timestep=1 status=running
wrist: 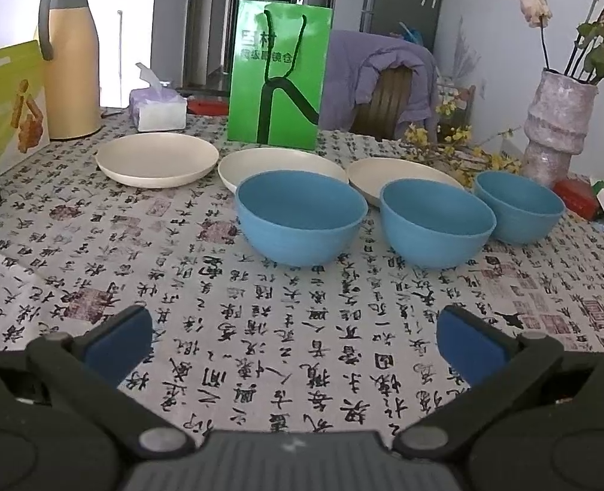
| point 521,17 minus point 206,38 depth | -258.6 cm |
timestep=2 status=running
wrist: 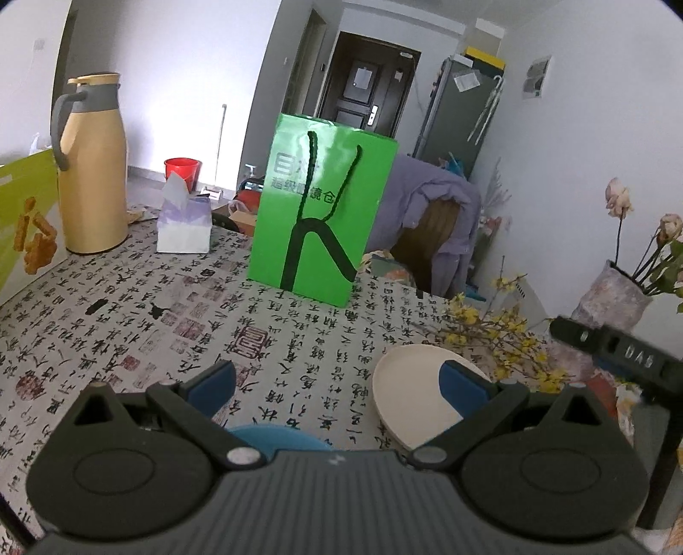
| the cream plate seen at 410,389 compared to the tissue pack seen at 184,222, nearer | the cream plate |
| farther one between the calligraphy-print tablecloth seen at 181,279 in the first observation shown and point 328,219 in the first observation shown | point 328,219 in the first observation shown |
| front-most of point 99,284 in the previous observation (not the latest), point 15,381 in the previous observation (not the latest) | point 15,381 in the previous observation (not the latest) |
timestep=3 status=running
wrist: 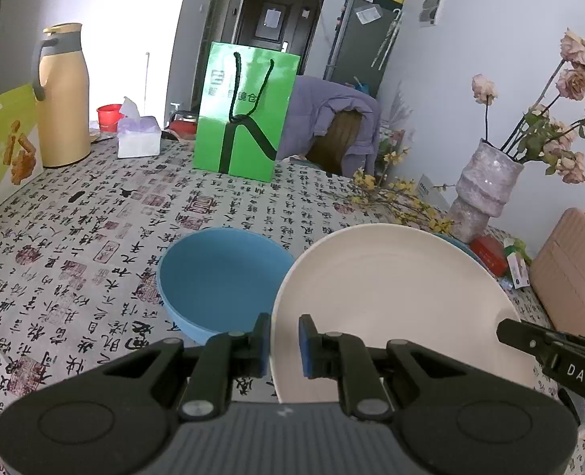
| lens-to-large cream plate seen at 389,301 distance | 21.9 cm |
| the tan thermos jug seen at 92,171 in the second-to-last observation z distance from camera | 39.5 cm |
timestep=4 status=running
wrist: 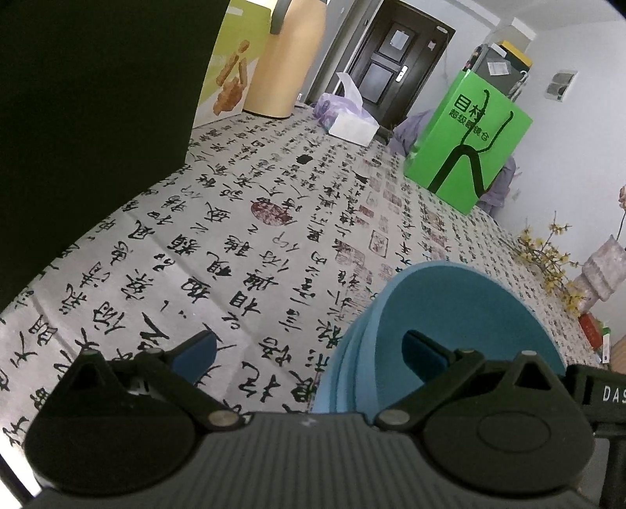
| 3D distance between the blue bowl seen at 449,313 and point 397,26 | 529.5 cm |
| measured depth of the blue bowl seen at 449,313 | 17.8 cm |
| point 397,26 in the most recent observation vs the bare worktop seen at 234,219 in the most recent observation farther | point 397,26 in the most recent observation |
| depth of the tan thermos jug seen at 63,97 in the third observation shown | 43.9 cm |
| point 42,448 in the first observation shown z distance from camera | 5.2 cm |
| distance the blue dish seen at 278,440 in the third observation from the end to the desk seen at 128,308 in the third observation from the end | 31.8 cm |
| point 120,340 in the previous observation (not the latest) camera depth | 27.6 cm |
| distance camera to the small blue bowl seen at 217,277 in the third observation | 36.4 cm |
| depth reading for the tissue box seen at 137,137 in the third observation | 59.3 cm |
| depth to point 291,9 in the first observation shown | 74.8 cm |
